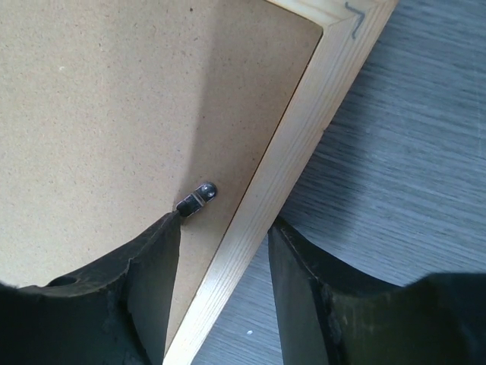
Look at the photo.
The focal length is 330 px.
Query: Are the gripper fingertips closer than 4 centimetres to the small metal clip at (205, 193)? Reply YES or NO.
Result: YES.
